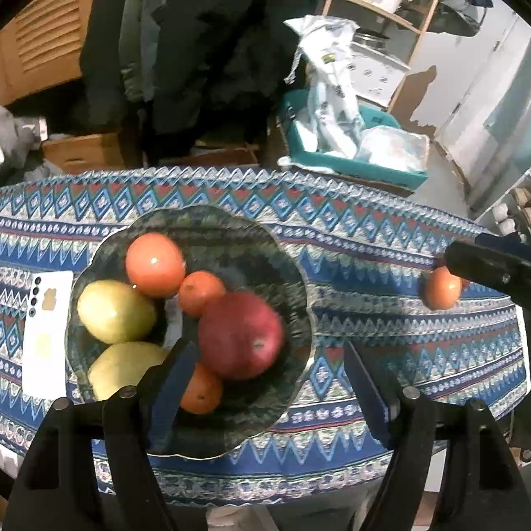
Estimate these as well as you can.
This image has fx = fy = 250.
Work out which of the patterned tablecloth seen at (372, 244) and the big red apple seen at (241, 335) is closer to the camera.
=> big red apple
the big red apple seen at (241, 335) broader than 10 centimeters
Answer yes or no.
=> No.
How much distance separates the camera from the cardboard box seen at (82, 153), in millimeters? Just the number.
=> 560
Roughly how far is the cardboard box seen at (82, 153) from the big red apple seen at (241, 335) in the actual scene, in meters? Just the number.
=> 0.804
